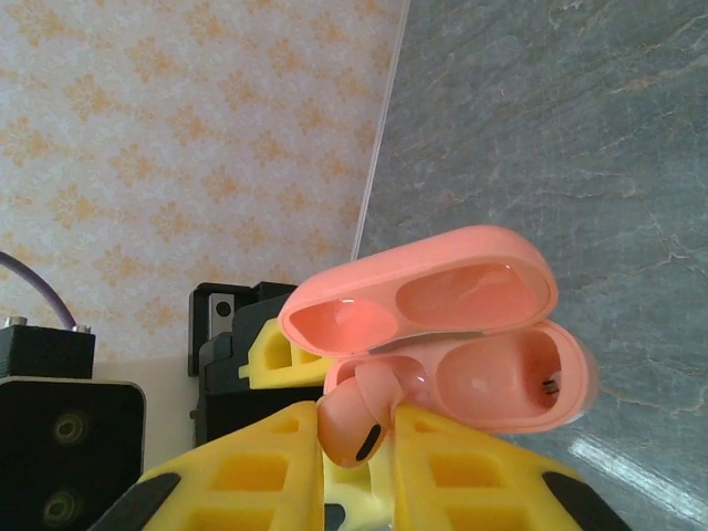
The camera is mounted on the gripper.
estimated 3D distance, the coral earbud @ (x=356, y=425) to pixel (x=58, y=467) ... 0.077 m.
camera proximity the coral earbud @ (x=356, y=425) vs pixel (x=64, y=122) ... The coral earbud @ (x=356, y=425).
depth at pixel (x=58, y=467) ... 0.105 m.
pixel (x=341, y=481) depth from viewpoint ... 0.101 m.
pixel (x=158, y=257) depth ... 0.636 m.
d(pixel (x=20, y=173), pixel (x=158, y=257)) ... 0.192 m.
pixel (x=29, y=146) observed depth ... 0.526 m.
camera depth of pixel (x=20, y=173) ... 0.526 m.
